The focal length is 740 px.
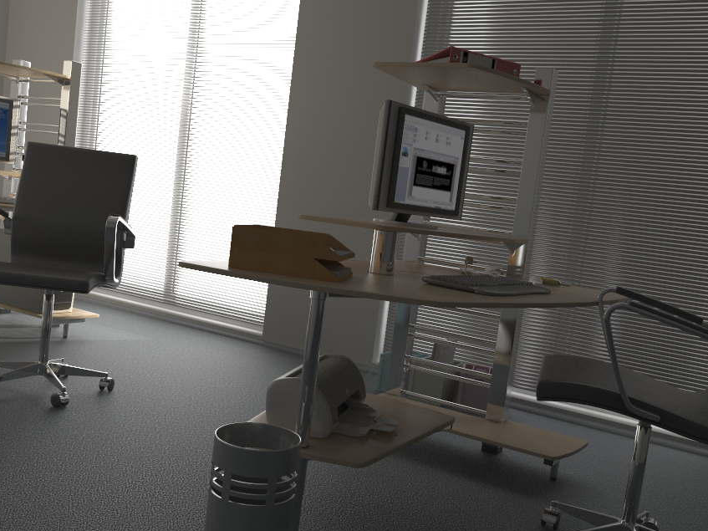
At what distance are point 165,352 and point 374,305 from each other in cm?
121

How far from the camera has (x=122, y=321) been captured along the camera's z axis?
4871 millimetres

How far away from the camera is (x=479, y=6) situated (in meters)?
4.02

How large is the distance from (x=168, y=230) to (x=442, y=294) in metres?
3.70

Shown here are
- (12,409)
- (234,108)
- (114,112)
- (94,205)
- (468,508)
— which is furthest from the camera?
(114,112)

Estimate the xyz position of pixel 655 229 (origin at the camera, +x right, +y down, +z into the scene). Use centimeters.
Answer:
(146, -17, 358)

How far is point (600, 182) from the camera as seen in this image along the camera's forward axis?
12.2 feet

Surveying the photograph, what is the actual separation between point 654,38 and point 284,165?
217cm

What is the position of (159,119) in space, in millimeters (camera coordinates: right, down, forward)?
(-1402, -1052, 5357)

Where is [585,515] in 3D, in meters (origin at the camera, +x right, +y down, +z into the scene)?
(0.71, 0.77, 2.27)

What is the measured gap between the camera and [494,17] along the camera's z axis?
3.98 metres

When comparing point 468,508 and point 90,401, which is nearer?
point 468,508

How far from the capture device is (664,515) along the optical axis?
258 cm

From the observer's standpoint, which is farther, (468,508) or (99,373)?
(99,373)

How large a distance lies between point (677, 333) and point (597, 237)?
59 cm

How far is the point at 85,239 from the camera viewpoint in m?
3.28

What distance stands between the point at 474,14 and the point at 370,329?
6.00ft

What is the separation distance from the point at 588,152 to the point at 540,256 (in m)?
0.57

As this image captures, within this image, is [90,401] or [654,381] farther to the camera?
[90,401]

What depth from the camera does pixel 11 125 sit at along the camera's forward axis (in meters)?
4.26

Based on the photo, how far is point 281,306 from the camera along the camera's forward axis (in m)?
4.61

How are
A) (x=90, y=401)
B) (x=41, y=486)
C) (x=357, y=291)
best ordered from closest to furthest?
1. (x=357, y=291)
2. (x=41, y=486)
3. (x=90, y=401)

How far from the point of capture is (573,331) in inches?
149
